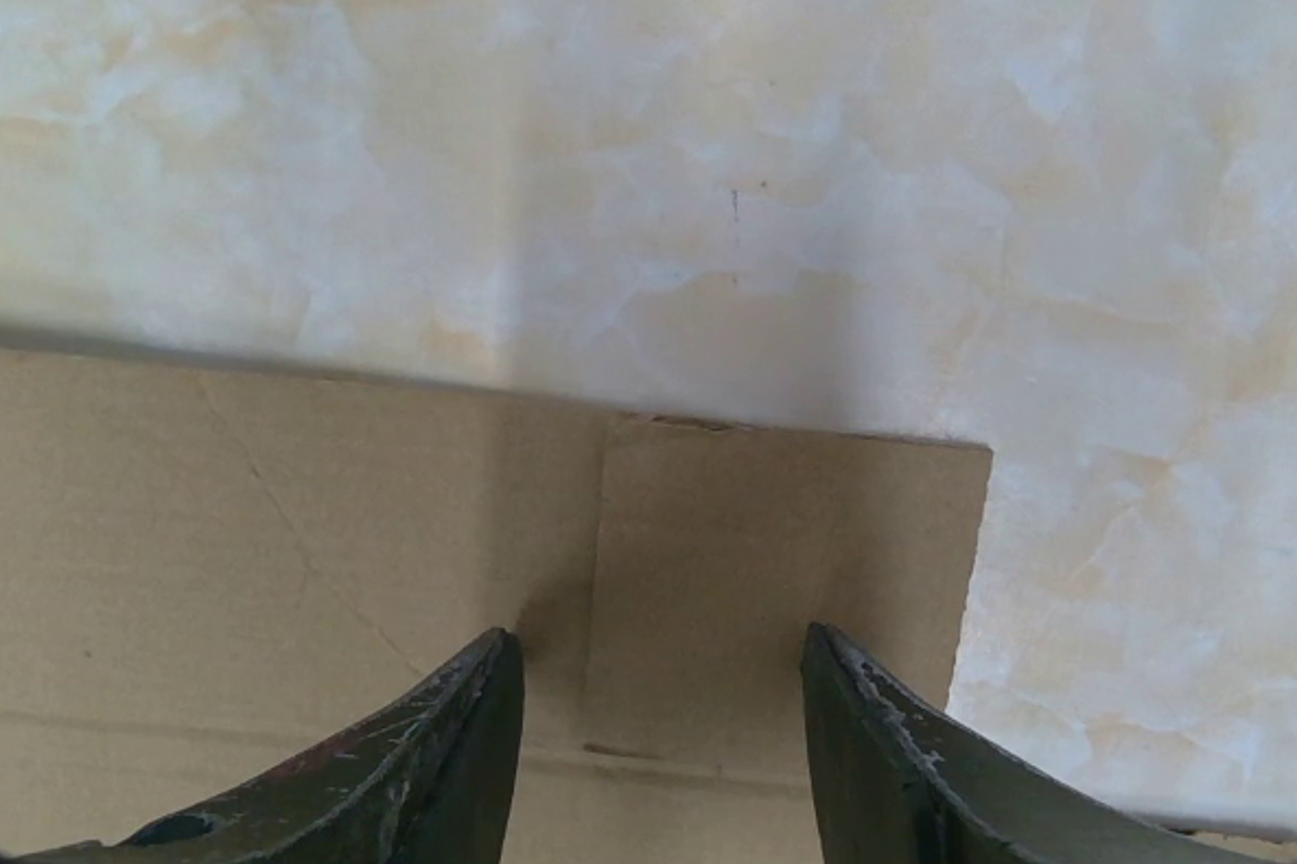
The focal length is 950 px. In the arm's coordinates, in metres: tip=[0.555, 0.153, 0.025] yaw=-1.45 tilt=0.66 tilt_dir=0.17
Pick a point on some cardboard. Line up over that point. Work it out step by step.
Cardboard: pixel (123, 565)
Spot straight below the gripper: (663, 637)
Gap right in the image: about -0.087 m
Gap up in the image: about 0.011 m
Image right, in the arm's axes = (cos(yaw), sin(yaw)) = (cos(-1.45), sin(-1.45)) = (0.121, -0.993)
Image up, in the arm's axes = (-sin(yaw), cos(yaw)) = (0.993, 0.121)
Move = gap right * image right + gap up * image up = -0.087 * (0.121, -0.993) + 0.011 * (0.993, 0.121) = (0.000, 0.088) m
New position = tip + move = (0.555, 0.153) + (0.000, 0.088) = (0.555, 0.241) m
Length of the move = sqrt(0.000^2 + 0.088^2) = 0.088 m
Already lined up (within 0.02 m)? 0.088 >= 0.02, so no
